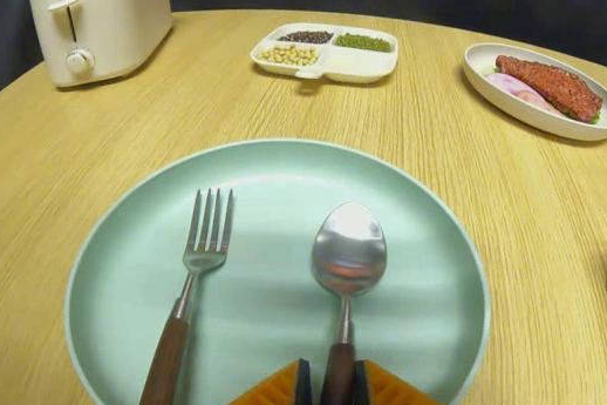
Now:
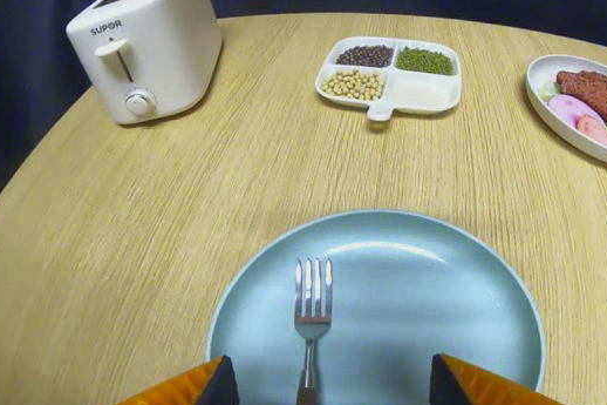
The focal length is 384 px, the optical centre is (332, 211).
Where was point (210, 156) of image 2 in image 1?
[134, 111]
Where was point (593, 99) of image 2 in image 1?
[533, 79]
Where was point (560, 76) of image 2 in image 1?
[500, 59]
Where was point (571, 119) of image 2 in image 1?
[509, 91]
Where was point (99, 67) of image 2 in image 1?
[47, 23]
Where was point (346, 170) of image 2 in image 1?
[267, 122]
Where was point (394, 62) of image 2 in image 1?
[332, 41]
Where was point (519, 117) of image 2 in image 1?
[455, 92]
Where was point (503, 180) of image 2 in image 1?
[434, 138]
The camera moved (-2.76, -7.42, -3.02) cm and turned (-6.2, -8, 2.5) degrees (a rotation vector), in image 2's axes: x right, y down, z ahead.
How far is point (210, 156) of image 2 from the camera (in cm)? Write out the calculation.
Same point in image 1: (134, 111)
Lens distortion: too large to triangulate
Depth ≈ 35.2 cm
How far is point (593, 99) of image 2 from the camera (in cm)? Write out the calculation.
Same point in image 1: (533, 79)
Lens distortion: too large to triangulate
Depth ≈ 34.4 cm
